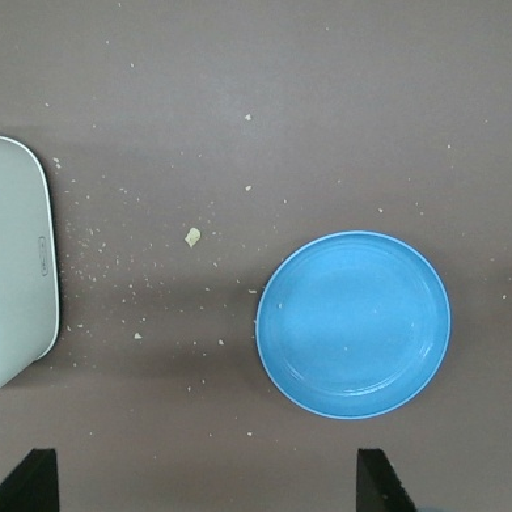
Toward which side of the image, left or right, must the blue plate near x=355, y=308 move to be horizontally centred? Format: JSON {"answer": "left"}
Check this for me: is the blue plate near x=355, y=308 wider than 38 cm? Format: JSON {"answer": false}
